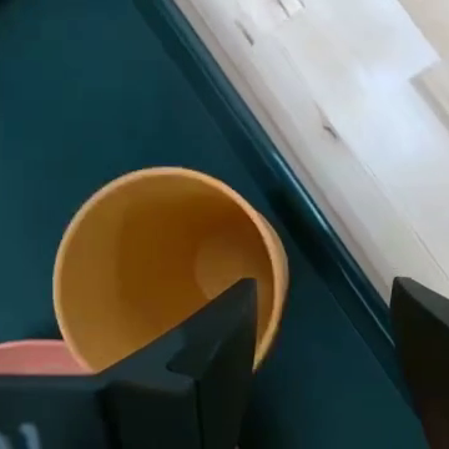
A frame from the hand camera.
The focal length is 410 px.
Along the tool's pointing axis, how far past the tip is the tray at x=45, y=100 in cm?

17.6 centimeters

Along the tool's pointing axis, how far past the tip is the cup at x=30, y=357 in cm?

9.0 centimeters

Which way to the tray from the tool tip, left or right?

left

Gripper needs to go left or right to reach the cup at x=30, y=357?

left

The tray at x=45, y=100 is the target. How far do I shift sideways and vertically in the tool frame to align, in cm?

left by 16.7 centimeters, up by 4.2 centimeters

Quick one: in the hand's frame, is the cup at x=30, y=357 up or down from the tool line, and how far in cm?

down by 9.1 centimeters

